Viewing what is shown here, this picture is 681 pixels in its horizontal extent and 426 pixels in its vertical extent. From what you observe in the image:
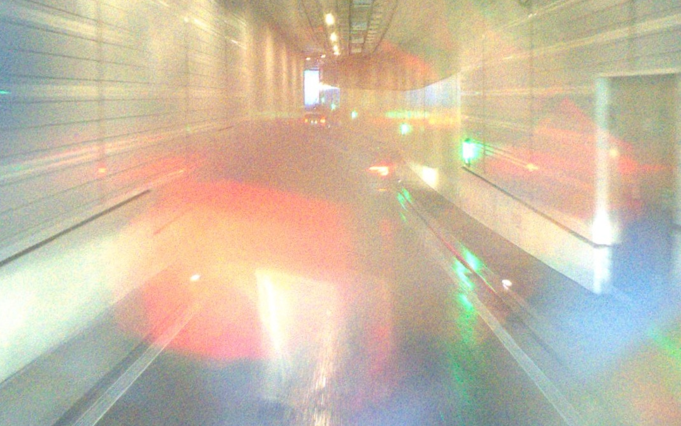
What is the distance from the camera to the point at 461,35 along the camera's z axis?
76.2 ft

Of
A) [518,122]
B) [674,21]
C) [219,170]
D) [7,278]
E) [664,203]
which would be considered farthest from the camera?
[219,170]

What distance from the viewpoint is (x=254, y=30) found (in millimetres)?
24568

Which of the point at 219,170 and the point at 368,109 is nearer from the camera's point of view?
the point at 219,170

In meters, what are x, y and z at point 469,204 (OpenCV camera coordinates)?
(2.83, -0.18, 22.26)

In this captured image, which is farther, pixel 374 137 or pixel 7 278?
pixel 374 137

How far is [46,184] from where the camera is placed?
294 inches

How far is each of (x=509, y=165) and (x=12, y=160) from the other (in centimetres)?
1101

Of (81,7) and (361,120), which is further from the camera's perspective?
(361,120)

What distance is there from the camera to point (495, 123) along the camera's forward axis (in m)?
17.9

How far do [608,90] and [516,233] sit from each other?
5787 millimetres

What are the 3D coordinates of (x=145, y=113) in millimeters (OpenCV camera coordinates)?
(-2100, -1029, 11063)

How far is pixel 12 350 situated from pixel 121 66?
12.5 feet

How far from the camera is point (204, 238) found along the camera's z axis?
1576 centimetres

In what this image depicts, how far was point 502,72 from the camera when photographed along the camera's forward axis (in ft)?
56.1

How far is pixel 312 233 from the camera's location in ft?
75.3

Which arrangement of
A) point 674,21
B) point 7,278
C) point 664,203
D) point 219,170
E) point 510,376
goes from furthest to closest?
point 219,170, point 664,203, point 674,21, point 510,376, point 7,278

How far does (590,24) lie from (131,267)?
17.8 feet

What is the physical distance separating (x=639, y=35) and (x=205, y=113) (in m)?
8.09

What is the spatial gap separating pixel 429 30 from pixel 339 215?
36.6ft

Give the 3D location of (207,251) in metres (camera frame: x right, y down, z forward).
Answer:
(-1.92, 0.53, 14.87)

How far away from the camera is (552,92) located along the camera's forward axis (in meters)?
13.1

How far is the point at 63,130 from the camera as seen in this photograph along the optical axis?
7841mm
